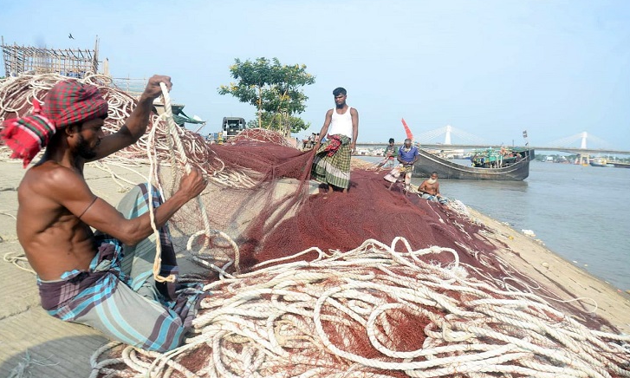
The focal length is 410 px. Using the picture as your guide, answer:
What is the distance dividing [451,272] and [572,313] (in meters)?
1.77

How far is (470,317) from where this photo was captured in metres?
2.00

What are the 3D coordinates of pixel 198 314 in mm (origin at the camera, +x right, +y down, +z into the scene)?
(-608, 651, 2145)

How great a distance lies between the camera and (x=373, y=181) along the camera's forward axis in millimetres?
5533

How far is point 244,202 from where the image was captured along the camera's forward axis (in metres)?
3.71

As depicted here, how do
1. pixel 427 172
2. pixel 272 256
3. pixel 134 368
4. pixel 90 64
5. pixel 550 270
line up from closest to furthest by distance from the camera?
pixel 134 368
pixel 272 256
pixel 550 270
pixel 90 64
pixel 427 172

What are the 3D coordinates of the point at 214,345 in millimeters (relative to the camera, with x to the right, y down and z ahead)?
(-470, 731, 1928)

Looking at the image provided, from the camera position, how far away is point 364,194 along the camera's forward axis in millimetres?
4580

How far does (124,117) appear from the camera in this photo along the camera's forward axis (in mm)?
6439

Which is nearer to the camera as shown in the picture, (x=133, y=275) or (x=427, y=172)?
(x=133, y=275)

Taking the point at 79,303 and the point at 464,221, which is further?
the point at 464,221

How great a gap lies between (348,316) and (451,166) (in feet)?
79.6

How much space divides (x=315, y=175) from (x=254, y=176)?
29.9 inches

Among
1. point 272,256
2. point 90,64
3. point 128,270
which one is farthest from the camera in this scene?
point 90,64

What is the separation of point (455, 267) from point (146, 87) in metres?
2.07

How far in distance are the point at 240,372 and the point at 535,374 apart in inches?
50.2

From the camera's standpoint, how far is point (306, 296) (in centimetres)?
214

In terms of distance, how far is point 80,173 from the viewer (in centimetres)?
186

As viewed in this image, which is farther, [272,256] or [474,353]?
[272,256]

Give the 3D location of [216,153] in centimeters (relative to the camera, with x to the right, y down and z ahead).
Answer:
(-148, -53, 618)

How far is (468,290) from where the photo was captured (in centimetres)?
211

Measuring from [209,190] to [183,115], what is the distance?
555 inches

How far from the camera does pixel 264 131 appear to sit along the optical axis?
11192mm
